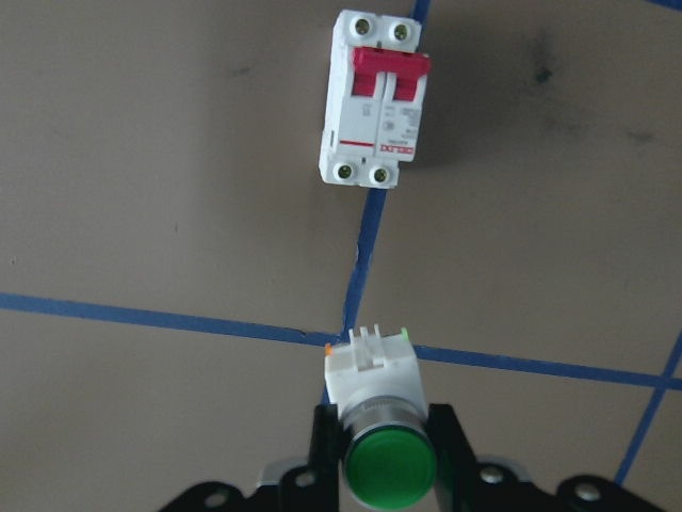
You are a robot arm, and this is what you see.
the spot at pixel (x=526, y=245)-the spot at pixel (x=91, y=51) closer to camera:
the spot at pixel (x=91, y=51)
the spot at pixel (x=44, y=386) depth:
299 mm
camera range to the spot at pixel (x=586, y=196):
305 mm
the spot at pixel (x=74, y=105) depth from viewpoint:
253 mm
the spot at pixel (x=636, y=369) depth estimate:
351 mm
